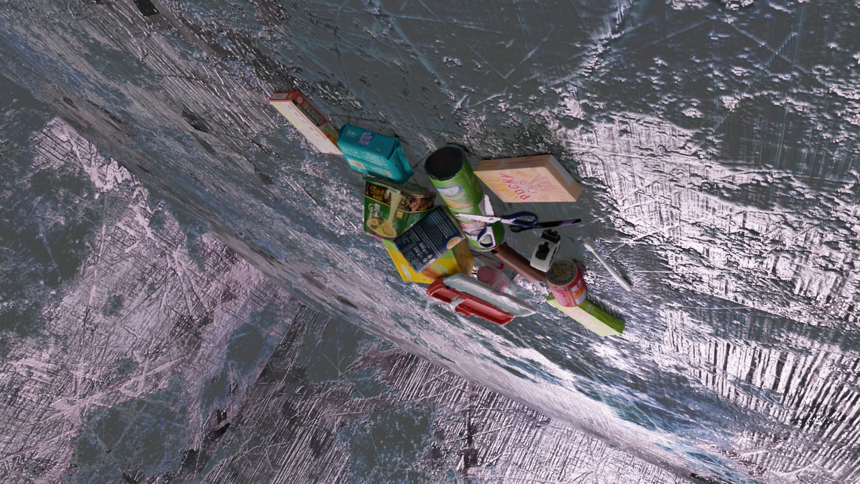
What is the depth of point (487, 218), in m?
1.033
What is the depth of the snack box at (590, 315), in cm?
134.3
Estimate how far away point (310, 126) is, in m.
1.146
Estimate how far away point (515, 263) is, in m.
1.159
